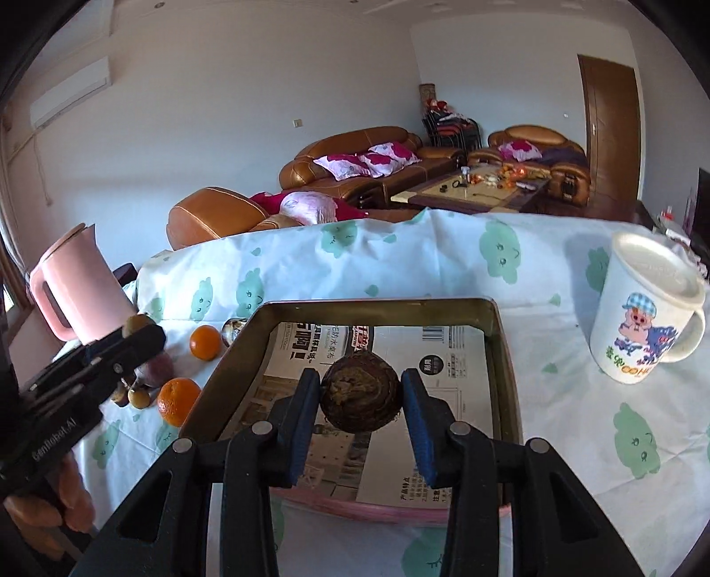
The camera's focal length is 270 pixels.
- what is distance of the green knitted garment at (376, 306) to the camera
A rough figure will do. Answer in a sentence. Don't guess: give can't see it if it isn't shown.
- can't see it
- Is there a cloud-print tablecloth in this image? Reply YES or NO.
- YES
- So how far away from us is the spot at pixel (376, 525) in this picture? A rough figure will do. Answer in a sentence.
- The camera sees the spot at pixel (376, 525) at a depth of 12 cm.
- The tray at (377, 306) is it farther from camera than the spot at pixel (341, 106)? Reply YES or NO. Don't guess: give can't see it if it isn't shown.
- NO
